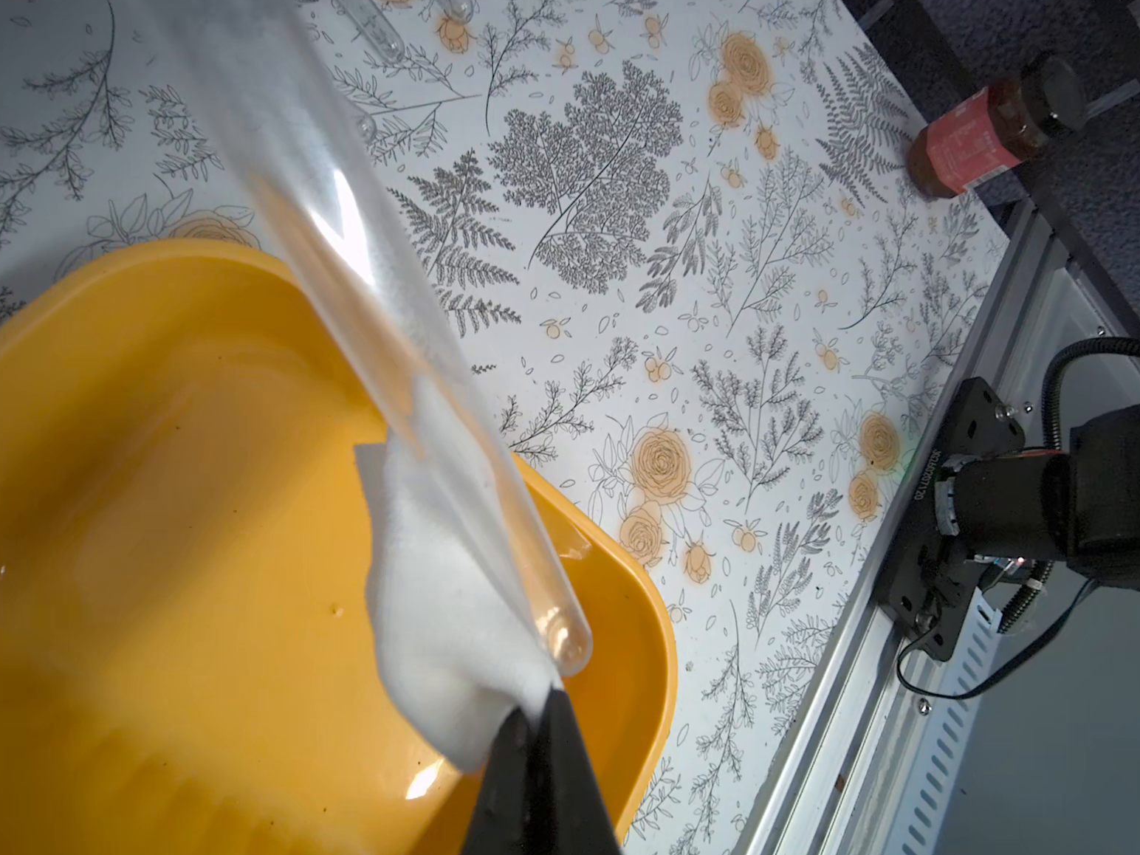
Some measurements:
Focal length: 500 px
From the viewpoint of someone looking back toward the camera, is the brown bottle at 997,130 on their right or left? left
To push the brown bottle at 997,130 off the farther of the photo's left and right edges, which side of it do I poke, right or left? right
